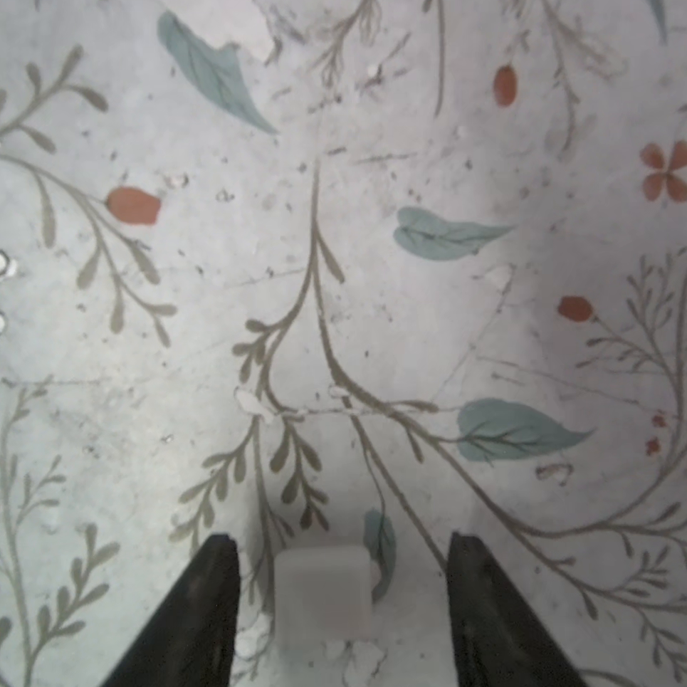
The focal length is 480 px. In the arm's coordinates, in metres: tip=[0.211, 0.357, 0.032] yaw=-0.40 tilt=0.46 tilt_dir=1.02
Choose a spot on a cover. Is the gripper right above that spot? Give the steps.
Cover: pixel (325, 590)
Spot straight below the gripper: (340, 532)
Error right in the image: about -0.003 m
Error up in the image: about -0.013 m
Image right, in the arm's axes = (cos(yaw), sin(yaw)) = (cos(-0.40), sin(-0.40)) = (0.921, -0.389)
Image up, in the arm's axes = (-sin(yaw), cos(yaw)) = (0.389, 0.921)
Move = error right * image right + error up * image up = -0.003 * (0.921, -0.389) + (-0.013) * (0.389, 0.921) = (-0.008, -0.011) m
Target = tip + move = (0.211, 0.357) + (-0.008, -0.011) = (0.203, 0.346) m
Distance to move = sqrt((-0.008)^2 + (-0.011)^2) = 0.014 m
Lined up (within 0.02 m)? 0.014 < 0.02, so yes
